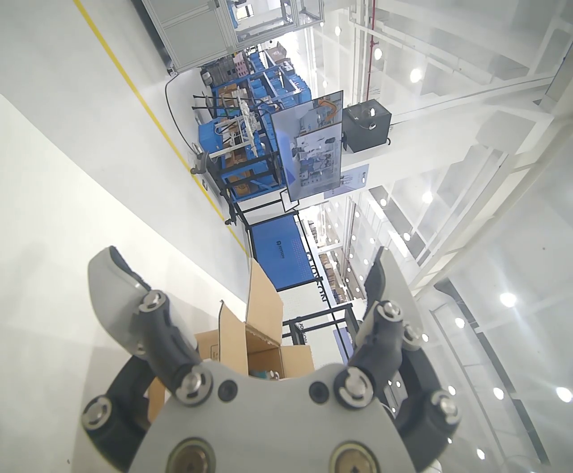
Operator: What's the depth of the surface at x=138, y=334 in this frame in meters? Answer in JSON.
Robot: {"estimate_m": 0.08}
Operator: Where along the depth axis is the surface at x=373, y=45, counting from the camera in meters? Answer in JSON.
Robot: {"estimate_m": 4.10}
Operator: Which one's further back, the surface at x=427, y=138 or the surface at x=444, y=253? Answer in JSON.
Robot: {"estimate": "surface at x=444, y=253"}
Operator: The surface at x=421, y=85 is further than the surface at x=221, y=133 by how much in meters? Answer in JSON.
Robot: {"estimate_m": 0.64}
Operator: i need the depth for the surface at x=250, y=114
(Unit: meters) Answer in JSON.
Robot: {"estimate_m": 3.26}
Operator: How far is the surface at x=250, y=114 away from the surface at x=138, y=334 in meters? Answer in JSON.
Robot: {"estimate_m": 3.75}
